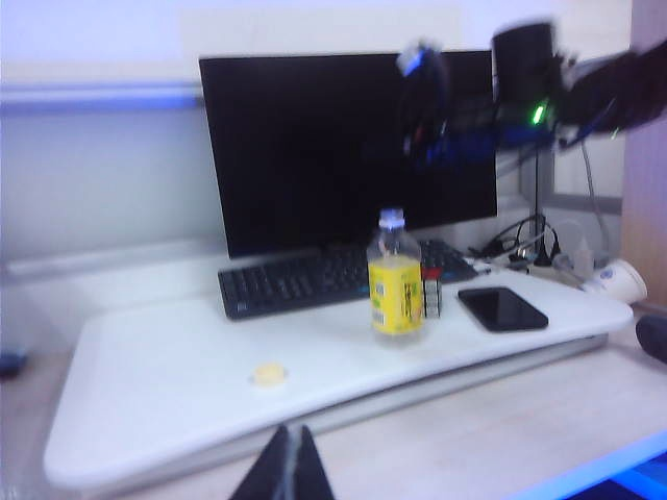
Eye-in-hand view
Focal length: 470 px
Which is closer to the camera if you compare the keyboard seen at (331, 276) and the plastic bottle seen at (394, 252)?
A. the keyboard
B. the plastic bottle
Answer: B
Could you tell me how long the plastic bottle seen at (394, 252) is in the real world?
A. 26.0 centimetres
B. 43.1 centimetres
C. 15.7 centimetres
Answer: C
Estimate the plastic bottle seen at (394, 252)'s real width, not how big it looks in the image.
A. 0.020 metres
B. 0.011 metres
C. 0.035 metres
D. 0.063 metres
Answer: D
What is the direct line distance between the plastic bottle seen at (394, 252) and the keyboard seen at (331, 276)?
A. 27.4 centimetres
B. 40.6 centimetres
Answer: A
